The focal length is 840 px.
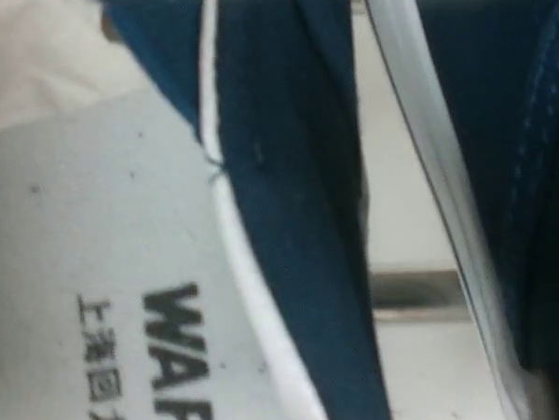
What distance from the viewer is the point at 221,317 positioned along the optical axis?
121 mm

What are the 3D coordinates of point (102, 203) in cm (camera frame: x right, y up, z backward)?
(-2.5, 0.1, -12.4)

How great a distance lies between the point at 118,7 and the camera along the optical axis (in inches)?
3.27

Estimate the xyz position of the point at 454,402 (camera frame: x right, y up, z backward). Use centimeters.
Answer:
(4.6, -5.1, -21.8)

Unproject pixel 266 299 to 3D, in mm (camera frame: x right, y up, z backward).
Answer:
(-1, -9, -82)

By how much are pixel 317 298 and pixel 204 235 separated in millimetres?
41

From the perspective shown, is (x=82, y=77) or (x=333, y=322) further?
(x=82, y=77)

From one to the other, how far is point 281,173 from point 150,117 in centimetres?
4.2

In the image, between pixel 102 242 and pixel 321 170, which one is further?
pixel 102 242

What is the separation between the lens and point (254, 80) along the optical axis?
9.0 centimetres

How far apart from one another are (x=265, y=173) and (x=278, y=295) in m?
0.013

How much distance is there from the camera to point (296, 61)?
99 millimetres

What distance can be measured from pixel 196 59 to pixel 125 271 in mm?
46

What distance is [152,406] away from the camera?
0.120m

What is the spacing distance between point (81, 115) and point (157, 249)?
0.073 feet

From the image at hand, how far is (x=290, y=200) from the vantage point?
8.8cm

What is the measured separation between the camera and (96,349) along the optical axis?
0.397 feet

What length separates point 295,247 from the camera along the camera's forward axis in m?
0.086

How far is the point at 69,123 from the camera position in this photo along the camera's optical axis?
125 millimetres
